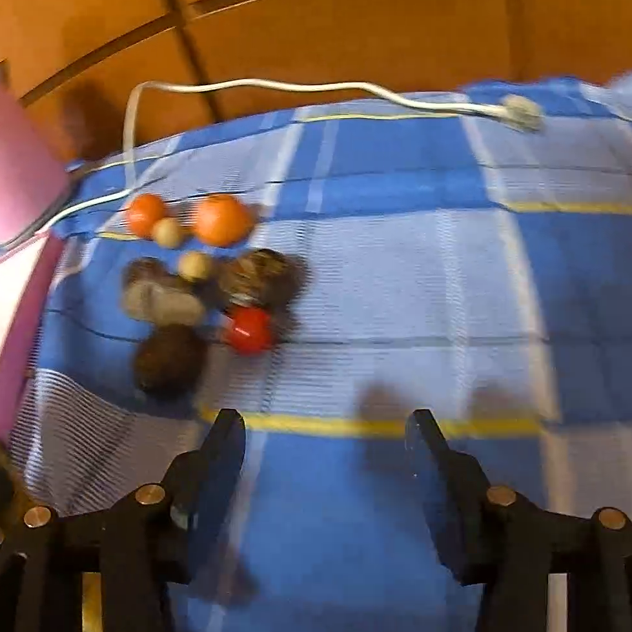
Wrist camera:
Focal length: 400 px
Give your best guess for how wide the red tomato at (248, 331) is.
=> 2.5 centimeters
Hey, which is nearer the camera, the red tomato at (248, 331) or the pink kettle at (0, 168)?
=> the red tomato
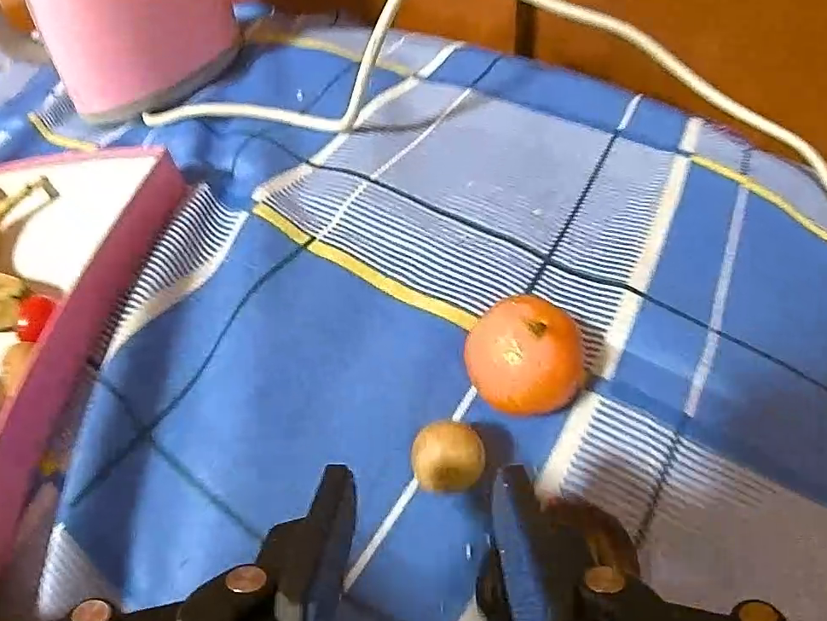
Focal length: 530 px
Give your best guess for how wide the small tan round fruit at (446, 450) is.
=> 2.2 centimeters
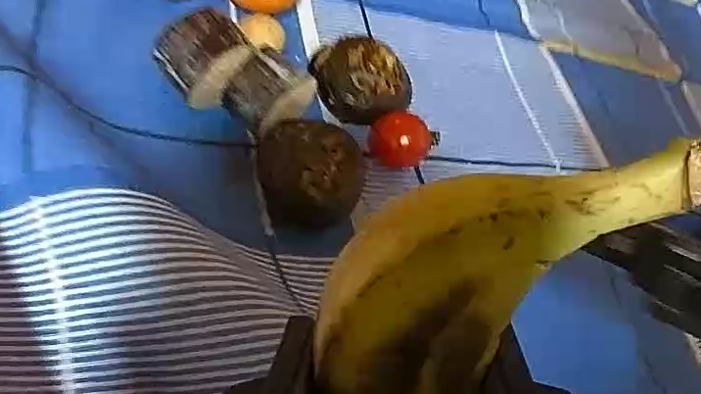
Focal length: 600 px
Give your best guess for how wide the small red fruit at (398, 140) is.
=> 2.6 centimeters
